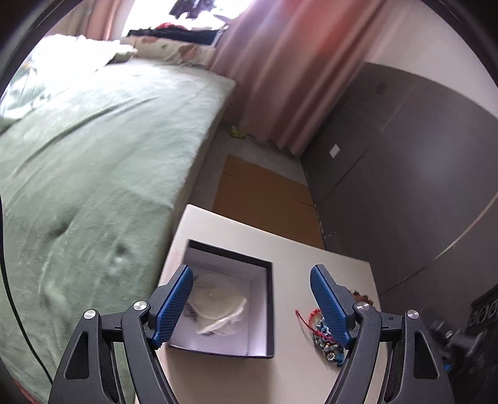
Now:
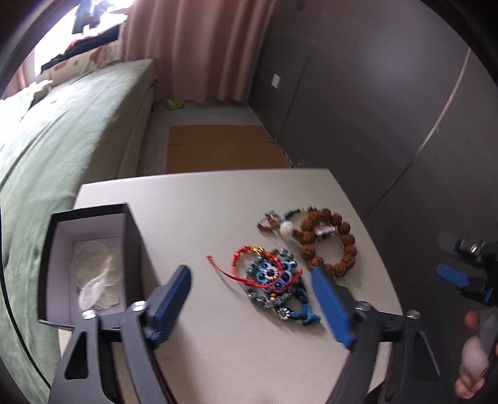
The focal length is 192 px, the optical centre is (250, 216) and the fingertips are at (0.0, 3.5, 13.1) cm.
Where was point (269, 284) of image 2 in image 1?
[327, 336]
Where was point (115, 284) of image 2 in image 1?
[241, 320]
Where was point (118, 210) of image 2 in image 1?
[262, 265]
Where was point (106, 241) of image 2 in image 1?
[230, 279]
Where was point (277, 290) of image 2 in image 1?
[331, 341]
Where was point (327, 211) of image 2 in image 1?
[365, 297]
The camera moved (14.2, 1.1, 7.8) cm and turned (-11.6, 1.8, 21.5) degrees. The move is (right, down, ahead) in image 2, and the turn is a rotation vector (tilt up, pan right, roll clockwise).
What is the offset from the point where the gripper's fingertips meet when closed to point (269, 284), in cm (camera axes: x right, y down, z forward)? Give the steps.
In image 1: (327, 336)
Lens distortion: too large to triangulate
Depth by eye ≈ 18.2 cm
Right of the camera ≈ 1.8 cm
Down from the camera ≈ 6.8 cm
Offset = (right, down, depth) - fingertips = (1.8, 6.8, 18.2) - (0.0, 3.5, 13.1) = (1.8, 3.3, 5.1) cm
If I closed now, would that point be between the fingertips? no
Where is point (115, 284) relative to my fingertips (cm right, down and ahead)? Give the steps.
In image 1: (241, 320)
Lens distortion: too large to triangulate
Depth by eye ≈ 13.7 cm
Right of the camera ≈ -12.6 cm
Down from the camera ≈ 6.3 cm
Offset = (right, down, depth) - fingertips = (-12.6, 6.3, 13.7) - (0.0, 3.5, 13.1) = (-12.6, 2.8, 0.6) cm
If I closed now, would that point be between the fingertips? no
